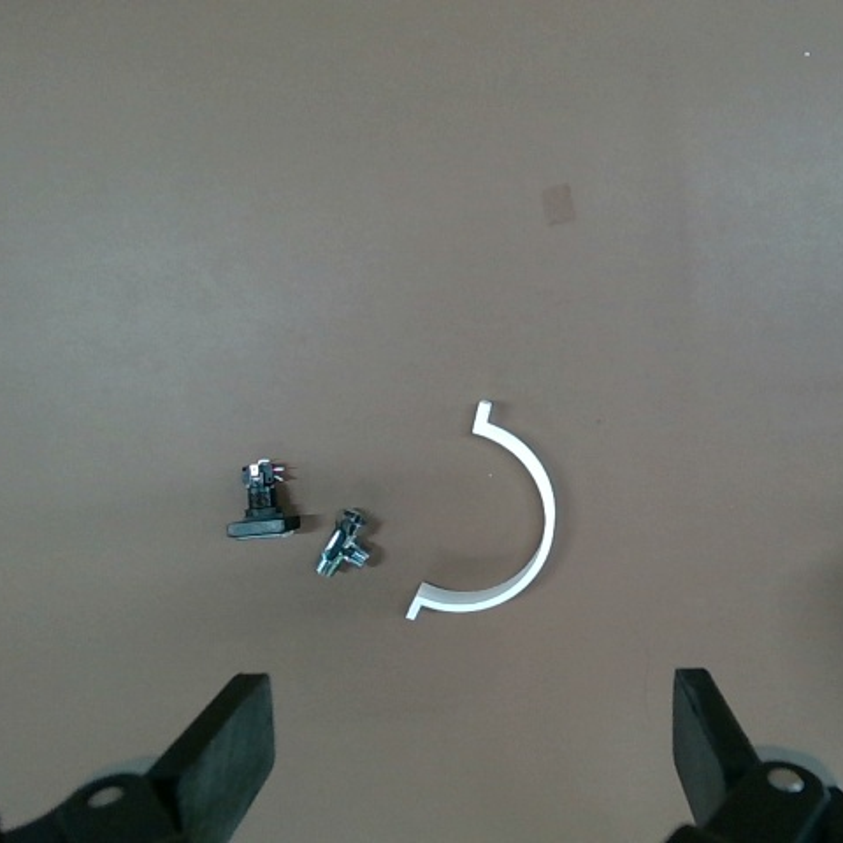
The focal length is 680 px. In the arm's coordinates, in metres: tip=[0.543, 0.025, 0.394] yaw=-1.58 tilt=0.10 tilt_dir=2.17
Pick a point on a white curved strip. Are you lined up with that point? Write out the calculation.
White curved strip: pixel (548, 513)
Where the gripper would land: (548, 434)
Gap right in the picture ~ 0.001 m
Gap up in the picture ~ -0.063 m
Picture right, in the arm's axes = (cos(yaw), sin(yaw)) = (cos(-1.58), sin(-1.58)) = (-0.009, -1.000)
Picture up, in the arm's axes = (-sin(yaw), cos(yaw)) = (1.000, -0.009)
Move = gap right * picture right + gap up * picture up = 0.001 * (-0.009, -1.000) + (-0.063) * (1.000, -0.009) = (-0.063, 0.000) m
Target = tip + move = (0.543, 0.025) + (-0.063, 0.000) = (0.480, 0.025) m
Length of the move = sqrt((-0.063)**2 + 0.000**2) = 0.063 m
Lined up (within 0.02 m)? 0.063 >= 0.02, so no
